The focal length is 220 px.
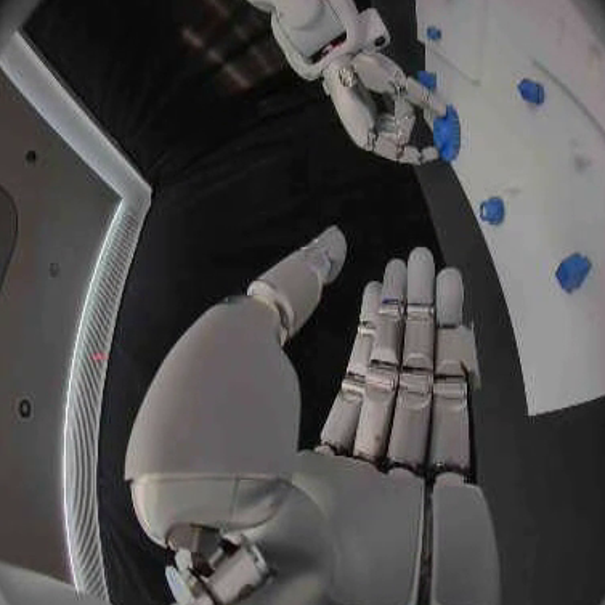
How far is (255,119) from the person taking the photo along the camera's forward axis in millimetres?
1229

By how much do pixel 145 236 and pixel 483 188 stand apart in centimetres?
181.3

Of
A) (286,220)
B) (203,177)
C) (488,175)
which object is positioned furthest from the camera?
(203,177)

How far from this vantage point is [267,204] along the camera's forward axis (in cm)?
94.7

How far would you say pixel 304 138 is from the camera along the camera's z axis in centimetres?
101.6

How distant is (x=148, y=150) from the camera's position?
4.165ft

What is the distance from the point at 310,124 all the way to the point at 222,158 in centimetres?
57.8

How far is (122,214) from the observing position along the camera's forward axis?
1.30 metres

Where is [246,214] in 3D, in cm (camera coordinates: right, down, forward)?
(-25.9, -32.9, 97.7)

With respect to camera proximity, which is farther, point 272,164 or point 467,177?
point 272,164

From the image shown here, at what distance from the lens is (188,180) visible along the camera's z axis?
1.33 meters

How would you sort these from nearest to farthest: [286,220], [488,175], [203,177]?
[488,175] < [286,220] < [203,177]

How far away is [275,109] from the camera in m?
1.18

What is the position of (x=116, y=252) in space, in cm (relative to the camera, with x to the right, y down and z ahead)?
(-136.3, -32.3, 127.4)

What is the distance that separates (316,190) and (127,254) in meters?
1.47

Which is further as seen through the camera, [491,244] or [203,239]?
[203,239]

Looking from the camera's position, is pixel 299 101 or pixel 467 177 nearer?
pixel 467 177

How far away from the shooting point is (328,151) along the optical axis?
0.93m

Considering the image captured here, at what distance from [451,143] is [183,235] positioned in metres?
1.26

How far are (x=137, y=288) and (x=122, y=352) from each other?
340 mm

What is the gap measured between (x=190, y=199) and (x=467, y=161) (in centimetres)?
141.6

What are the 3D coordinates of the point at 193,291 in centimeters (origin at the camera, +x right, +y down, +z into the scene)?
(-50.2, -4.8, 94.7)

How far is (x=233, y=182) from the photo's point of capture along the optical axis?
3.617 ft
